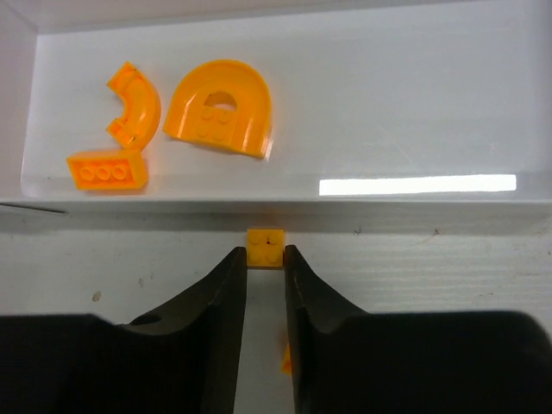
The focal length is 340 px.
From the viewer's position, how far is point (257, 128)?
151mm

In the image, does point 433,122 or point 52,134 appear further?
point 52,134

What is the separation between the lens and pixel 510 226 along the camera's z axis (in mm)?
140

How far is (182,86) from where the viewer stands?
0.157 meters

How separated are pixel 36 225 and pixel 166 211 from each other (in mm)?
73

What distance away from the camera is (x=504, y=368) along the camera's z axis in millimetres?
30

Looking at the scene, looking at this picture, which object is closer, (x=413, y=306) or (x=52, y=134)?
(x=413, y=306)

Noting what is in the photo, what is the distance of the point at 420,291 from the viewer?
14.3 centimetres

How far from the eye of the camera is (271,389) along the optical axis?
14.7cm

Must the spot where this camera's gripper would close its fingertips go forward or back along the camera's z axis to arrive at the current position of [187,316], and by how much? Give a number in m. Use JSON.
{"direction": "back", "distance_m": 0.073}

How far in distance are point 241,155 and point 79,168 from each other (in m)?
0.075

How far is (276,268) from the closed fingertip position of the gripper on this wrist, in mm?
8

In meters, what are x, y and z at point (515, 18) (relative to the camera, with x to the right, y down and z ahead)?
(0.104, -0.083, 0.147)

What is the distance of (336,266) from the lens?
149 millimetres

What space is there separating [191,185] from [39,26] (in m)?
0.124

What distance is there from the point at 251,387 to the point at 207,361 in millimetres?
85

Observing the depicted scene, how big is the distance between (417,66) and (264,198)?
91mm

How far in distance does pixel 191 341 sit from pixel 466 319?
4.8 centimetres

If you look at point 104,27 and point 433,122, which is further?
point 104,27

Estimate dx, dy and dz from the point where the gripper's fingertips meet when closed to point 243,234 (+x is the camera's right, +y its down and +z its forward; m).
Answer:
(-0.010, -0.008, 0.008)

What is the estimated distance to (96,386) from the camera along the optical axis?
0.038 meters

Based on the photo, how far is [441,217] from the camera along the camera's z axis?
0.473 feet

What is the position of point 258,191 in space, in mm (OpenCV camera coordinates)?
(-9, -8, 156)

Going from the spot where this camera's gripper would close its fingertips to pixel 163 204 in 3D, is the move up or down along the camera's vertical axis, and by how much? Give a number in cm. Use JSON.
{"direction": "up", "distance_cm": 2.1}

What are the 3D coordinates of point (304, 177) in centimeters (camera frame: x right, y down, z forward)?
(1.2, -1.4, 15.3)
